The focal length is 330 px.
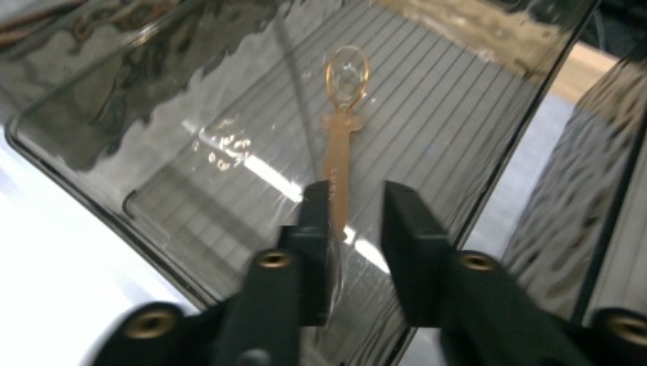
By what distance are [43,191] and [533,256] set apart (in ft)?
0.850

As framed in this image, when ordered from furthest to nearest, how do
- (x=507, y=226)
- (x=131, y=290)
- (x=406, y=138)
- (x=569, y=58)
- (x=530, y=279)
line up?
(x=569, y=58) → (x=406, y=138) → (x=507, y=226) → (x=131, y=290) → (x=530, y=279)

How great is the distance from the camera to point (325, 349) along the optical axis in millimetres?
157

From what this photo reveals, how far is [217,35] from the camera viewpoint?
0.179 m

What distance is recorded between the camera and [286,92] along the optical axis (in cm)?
22.5

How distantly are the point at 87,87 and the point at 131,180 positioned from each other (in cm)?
6.0

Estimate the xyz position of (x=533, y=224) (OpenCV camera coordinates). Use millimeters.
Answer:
(108, 21, 169)

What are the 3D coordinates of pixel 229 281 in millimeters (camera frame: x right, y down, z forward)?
(-48, 50, 170)

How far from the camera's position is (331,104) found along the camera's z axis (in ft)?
0.729

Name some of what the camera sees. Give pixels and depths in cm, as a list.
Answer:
- golden-brown utensil (341,144): 20.3 cm

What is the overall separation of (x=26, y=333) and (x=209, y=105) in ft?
0.482

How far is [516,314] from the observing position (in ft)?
0.175

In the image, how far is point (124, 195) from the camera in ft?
0.614

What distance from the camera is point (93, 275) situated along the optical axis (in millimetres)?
169

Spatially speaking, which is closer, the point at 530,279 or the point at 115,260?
the point at 530,279

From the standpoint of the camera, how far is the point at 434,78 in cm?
23.7

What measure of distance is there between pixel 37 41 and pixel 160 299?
0.418 ft

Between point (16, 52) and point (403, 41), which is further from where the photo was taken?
point (403, 41)
